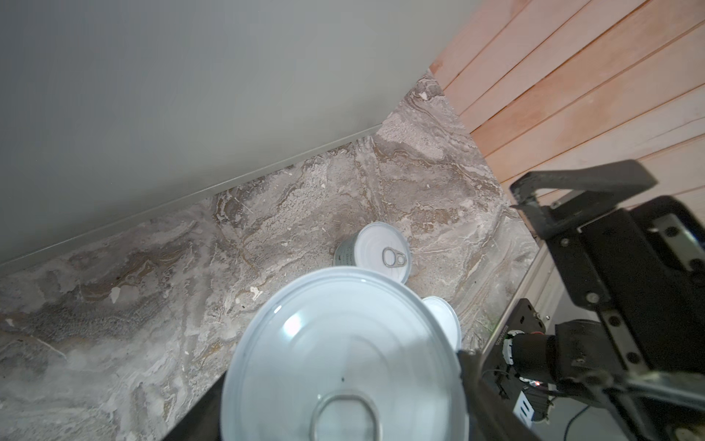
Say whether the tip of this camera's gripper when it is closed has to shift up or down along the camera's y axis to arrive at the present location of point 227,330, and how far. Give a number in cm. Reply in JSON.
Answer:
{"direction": "down", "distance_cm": 4.6}

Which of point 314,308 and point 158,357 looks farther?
point 158,357

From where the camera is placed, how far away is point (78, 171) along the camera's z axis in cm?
14.8

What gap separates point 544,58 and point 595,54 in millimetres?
71

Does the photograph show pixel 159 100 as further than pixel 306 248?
No

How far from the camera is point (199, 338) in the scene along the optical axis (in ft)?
0.776

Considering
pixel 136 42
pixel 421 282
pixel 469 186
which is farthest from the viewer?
pixel 469 186

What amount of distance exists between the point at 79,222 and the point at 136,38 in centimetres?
16.0

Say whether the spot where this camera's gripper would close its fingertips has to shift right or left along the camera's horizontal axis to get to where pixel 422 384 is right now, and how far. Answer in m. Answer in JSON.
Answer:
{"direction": "right", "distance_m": 0.026}

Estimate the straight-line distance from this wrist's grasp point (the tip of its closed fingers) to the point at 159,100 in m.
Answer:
0.161

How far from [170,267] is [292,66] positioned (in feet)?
0.678

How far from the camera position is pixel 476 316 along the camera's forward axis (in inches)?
15.64

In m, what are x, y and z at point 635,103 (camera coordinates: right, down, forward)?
(0.481, -0.192, 0.409)

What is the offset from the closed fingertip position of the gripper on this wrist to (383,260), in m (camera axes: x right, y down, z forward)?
(0.043, -0.016, 0.183)

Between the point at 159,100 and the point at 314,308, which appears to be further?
the point at 159,100

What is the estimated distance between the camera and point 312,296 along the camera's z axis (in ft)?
0.282

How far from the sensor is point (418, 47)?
24.7 cm

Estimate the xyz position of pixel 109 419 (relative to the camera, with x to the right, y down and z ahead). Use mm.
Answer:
(-189, 144, 198)

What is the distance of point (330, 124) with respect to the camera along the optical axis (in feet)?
0.940

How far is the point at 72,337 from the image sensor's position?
0.201 meters

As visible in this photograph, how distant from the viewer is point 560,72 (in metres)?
0.454

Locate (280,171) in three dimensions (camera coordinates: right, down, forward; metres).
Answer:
(-0.084, -0.068, 0.319)

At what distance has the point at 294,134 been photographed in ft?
0.851

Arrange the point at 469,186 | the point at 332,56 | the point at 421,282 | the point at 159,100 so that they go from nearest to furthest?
1. the point at 159,100
2. the point at 332,56
3. the point at 421,282
4. the point at 469,186

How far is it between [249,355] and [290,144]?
9.22 inches

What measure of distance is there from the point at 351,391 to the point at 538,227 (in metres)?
0.180

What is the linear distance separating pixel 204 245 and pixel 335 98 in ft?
0.636
